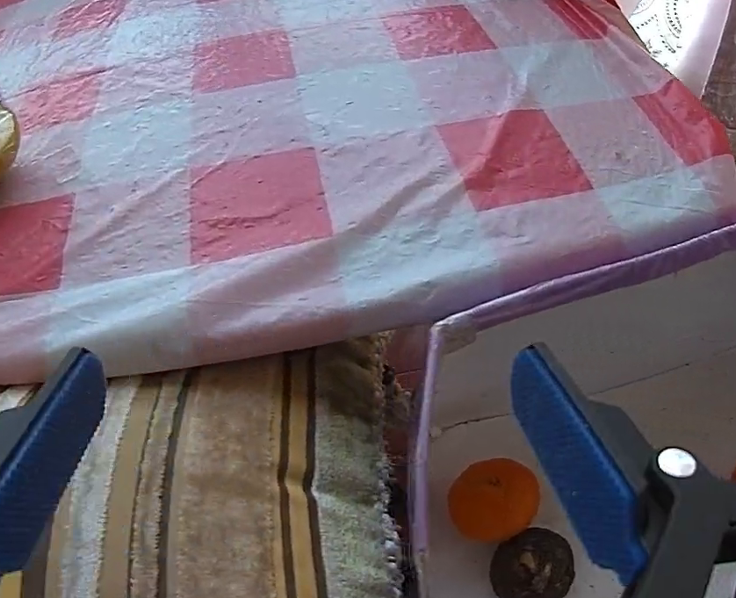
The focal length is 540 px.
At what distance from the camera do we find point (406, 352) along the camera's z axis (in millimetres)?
215

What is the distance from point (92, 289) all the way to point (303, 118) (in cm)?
12.6

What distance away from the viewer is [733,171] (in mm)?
221

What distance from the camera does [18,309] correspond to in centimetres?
19.0

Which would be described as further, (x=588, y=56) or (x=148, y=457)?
(x=588, y=56)

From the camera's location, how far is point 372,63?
270 mm

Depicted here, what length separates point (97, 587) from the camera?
124 mm

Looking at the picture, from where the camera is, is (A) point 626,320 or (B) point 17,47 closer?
(A) point 626,320

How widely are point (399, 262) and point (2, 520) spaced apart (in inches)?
6.32

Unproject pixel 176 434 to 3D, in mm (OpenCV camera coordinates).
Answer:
(-62, 47, 169)

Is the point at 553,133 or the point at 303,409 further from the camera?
the point at 553,133

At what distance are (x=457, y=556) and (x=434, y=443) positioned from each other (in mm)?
61

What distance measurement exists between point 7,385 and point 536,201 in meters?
0.23

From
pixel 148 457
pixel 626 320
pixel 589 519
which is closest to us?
pixel 589 519

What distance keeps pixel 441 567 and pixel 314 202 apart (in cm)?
18.1

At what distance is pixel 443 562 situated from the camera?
0.784 feet

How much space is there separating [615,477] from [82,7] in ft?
1.47

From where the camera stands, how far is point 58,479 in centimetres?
8.3

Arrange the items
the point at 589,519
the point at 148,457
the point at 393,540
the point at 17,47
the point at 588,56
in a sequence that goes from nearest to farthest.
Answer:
the point at 589,519 → the point at 148,457 → the point at 393,540 → the point at 588,56 → the point at 17,47

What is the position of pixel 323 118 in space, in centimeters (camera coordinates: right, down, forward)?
(-2.0, -8.5, 24.6)

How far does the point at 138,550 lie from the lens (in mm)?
135

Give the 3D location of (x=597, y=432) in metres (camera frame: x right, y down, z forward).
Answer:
(0.039, 0.024, 0.085)

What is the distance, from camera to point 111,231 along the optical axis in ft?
0.70
